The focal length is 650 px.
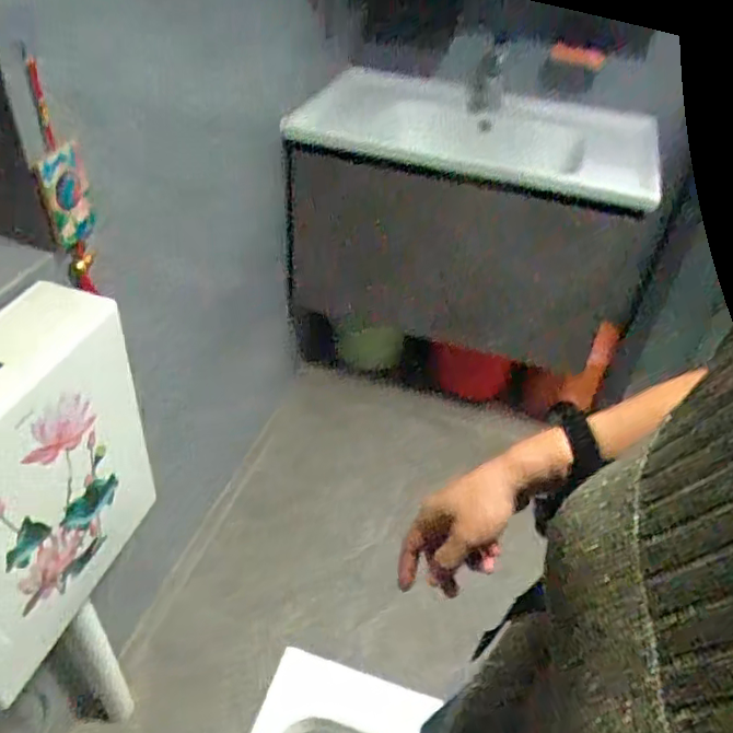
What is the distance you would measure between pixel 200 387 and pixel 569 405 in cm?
101.1

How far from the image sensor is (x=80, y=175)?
2.829ft

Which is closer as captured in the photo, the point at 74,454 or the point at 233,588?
the point at 74,454

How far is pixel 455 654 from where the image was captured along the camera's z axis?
1.376 meters

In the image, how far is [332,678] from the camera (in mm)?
1343

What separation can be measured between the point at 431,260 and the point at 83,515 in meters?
0.949

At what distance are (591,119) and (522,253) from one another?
0.362 m

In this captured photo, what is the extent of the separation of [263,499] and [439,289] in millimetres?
696

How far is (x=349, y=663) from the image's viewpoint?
136.3 centimetres

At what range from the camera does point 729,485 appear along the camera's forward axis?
0.255 metres

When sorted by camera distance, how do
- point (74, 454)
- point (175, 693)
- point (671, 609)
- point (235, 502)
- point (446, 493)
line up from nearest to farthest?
point (671, 609)
point (446, 493)
point (74, 454)
point (175, 693)
point (235, 502)

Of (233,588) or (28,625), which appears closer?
(28,625)

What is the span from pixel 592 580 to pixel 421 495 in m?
1.350

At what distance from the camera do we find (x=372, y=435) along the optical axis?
6.006 ft

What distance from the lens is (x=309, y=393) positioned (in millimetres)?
1769

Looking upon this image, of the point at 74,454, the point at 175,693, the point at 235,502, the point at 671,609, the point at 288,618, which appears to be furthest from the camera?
the point at 235,502

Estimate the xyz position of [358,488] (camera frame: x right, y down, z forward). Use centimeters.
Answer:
(-2.0, 30.5, 162.2)

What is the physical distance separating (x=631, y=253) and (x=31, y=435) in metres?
1.392

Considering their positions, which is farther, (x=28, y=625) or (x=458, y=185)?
(x=458, y=185)

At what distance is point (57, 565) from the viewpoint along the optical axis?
83.0 cm

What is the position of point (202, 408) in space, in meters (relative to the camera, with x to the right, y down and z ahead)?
(-0.394, 0.101, 1.566)

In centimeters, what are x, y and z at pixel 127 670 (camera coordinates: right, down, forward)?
(-47.4, 60.2, 128.9)

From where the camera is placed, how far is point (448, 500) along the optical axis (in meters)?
0.531
